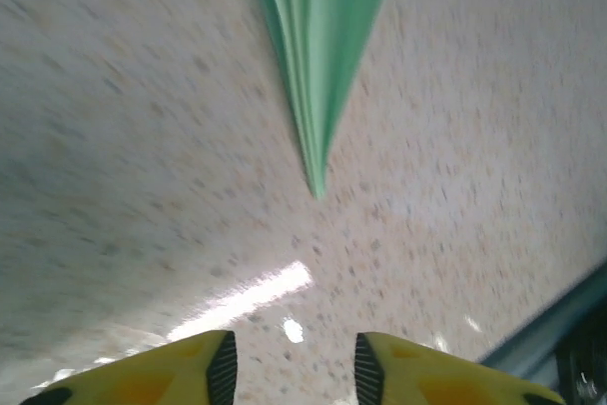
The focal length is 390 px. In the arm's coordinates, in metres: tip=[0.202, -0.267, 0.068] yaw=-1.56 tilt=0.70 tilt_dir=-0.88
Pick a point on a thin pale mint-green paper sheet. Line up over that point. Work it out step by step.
Thin pale mint-green paper sheet: pixel (320, 9)
Spot straight below the gripper: (208, 291)
Gap right in the image ≈ 0.048 m
Gap up in the image ≈ 0.111 m
Image right, in the arm's axes = (cos(yaw), sin(yaw)) = (cos(-1.56), sin(-1.56)) = (0.011, -1.000)
Image up, in the arm's axes = (-sin(yaw), cos(yaw)) = (1.000, 0.011)
Move = gap right * image right + gap up * image up = 0.048 * (0.011, -1.000) + 0.111 * (1.000, 0.011) = (0.112, -0.047) m
Target = tip + move = (0.202, -0.267) + (0.112, -0.047) = (0.314, -0.314) m
Distance to move = sqrt(0.112^2 + (-0.047)^2) = 0.121 m
Lined up before the move (within 0.02 m)? 0.121 >= 0.02, so no
